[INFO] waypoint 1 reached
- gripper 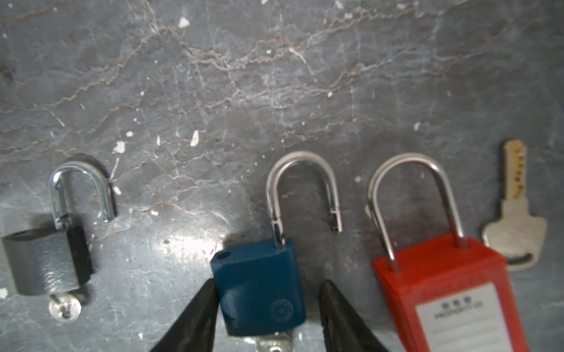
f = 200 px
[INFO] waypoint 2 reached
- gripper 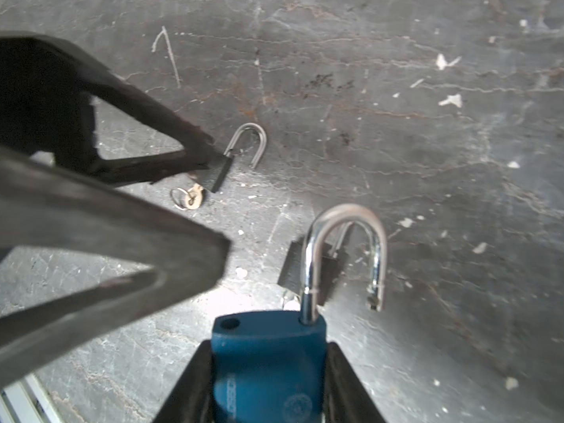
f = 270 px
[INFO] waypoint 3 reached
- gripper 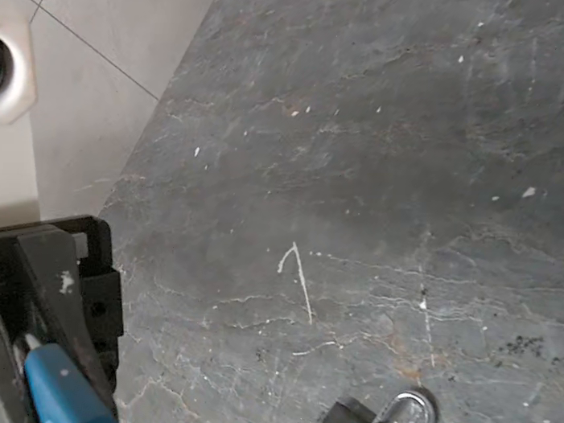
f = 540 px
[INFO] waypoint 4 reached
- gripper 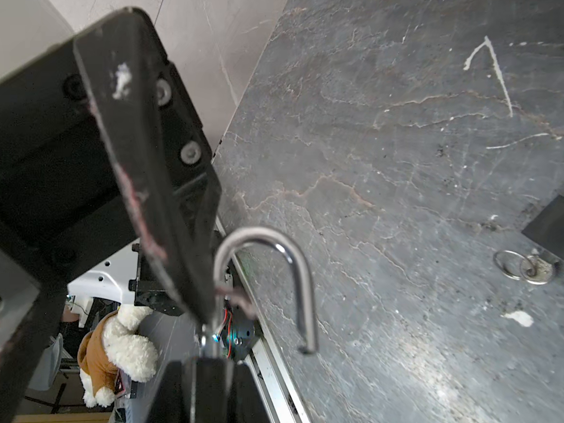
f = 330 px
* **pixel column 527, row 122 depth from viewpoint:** 26.2 centimetres
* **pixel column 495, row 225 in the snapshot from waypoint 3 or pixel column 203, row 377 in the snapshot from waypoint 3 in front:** Pixel column 495, row 225 in the snapshot from waypoint 3
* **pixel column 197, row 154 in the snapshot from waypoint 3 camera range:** 59.3 centimetres
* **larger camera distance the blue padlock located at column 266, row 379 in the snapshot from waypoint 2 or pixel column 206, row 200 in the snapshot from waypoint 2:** Pixel column 206, row 200 in the snapshot from waypoint 2
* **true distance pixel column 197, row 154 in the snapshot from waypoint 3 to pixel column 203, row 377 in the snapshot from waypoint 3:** 24.4 centimetres
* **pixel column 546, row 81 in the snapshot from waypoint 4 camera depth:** 25.9 centimetres
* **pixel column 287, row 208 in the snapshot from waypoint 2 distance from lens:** 18.6 centimetres
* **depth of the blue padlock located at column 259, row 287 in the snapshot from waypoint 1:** 8.4 centimetres
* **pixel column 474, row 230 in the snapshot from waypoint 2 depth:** 15.1 centimetres
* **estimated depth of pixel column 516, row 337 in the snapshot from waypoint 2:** 14.0 centimetres
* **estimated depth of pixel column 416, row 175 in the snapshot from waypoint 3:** 40.6 centimetres
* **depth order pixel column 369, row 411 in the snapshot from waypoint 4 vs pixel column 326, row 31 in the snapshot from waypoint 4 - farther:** Pixel column 326, row 31 in the snapshot from waypoint 4
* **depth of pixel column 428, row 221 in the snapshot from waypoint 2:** 15.8 centimetres
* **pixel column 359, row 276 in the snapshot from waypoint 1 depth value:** 9.4 centimetres
